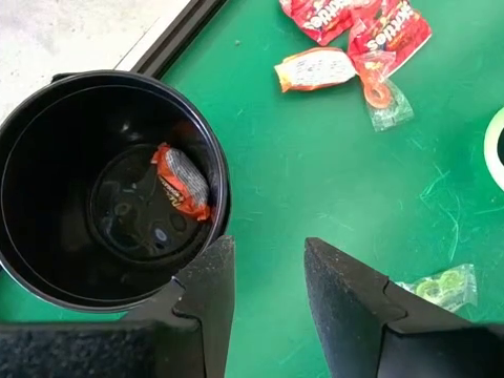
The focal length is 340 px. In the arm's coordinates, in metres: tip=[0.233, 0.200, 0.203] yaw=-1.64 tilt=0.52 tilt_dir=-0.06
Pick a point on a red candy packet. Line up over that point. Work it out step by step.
Red candy packet: pixel (317, 20)
Spot straight below the gripper: (253, 252)
Error right in the image ≈ 0.065 m
Error up in the image ≈ 0.222 m
Image right, in the arm's axes = (cos(yaw), sin(yaw)) = (cos(-1.64), sin(-1.64)) = (-0.069, -0.998)
Image up, in the arm's axes = (-sin(yaw), cos(yaw)) = (0.998, -0.069)
Move = error right × image right + error up × image up = 0.065 × (-0.069, -0.998) + 0.222 × (0.998, -0.069) = (0.217, -0.080) m
New position = tip + move = (0.233, 0.200) + (0.217, -0.080) = (0.450, 0.120) m
Distance to move = √(0.217² + (-0.080)²) = 0.231 m
Lined up to begin with (within 0.02 m)? 0.231 ≥ 0.02, so no
